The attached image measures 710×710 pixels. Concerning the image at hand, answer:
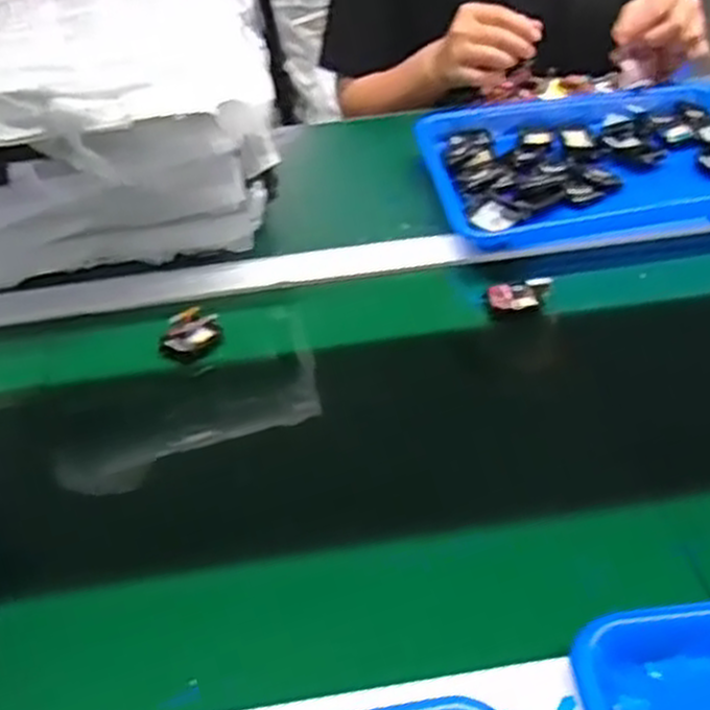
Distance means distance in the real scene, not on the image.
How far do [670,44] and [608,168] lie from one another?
20.5cm

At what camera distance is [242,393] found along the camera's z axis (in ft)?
2.730

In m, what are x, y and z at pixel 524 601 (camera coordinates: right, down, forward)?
(0.141, 0.206, 0.670)

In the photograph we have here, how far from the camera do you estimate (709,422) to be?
147.5cm

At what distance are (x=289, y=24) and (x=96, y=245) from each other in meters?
0.935

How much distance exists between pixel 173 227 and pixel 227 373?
6.16 inches

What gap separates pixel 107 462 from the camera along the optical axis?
827 millimetres

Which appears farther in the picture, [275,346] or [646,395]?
[646,395]

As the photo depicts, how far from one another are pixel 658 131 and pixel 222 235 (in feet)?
1.449

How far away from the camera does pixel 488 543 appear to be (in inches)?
26.74

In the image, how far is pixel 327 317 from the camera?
0.885 meters

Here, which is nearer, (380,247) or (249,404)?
(380,247)

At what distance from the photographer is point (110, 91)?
2.106ft

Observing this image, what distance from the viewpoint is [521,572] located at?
0.677 metres

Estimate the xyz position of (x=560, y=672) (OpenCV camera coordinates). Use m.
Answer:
(0.108, 0.167, 0.417)

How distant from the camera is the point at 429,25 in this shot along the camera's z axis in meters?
0.961

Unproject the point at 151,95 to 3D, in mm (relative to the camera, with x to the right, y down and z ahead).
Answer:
(-146, -185, 642)

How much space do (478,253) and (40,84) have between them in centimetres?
35.5

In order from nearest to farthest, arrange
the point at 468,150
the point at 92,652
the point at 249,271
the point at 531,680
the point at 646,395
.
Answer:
1. the point at 531,680
2. the point at 92,652
3. the point at 249,271
4. the point at 468,150
5. the point at 646,395

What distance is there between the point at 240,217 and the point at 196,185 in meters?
0.054

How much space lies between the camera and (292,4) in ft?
5.117

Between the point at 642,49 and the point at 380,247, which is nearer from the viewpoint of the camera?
the point at 380,247

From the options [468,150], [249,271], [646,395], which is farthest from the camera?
[646,395]
